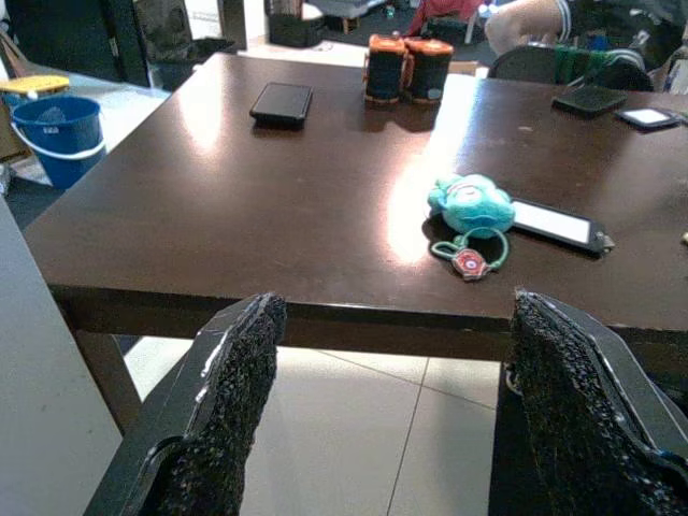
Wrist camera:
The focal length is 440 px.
Pixel (333, 199) from pixel (329, 135), distance, in centimeters? Leave out the unit.
Answer:
16.3
Estimate how far from the lens pixel (409, 277) is. Report lengths in centimeters. Leave out the unit.
Answer:
36.2
Judging by depth only, is pixel (524, 51) nearer to the viewer than pixel (355, 286)?
Answer:
no
Is pixel (455, 403) located more distant from the camera compared to pixel (153, 120)?
Answer:
yes
Figure out whether pixel (333, 199) or pixel (329, 135) is nearer the camera.
Answer:
pixel (333, 199)
Taking depth into account, what's the distance between pixel (153, 120) and pixel (409, 277), in centimeters? Leave out the unit.
Answer:
41.0
How much is the distance from pixel (455, 403) to pixel (524, 51), in centimeters? Leave out the unit.
Answer:
88.3
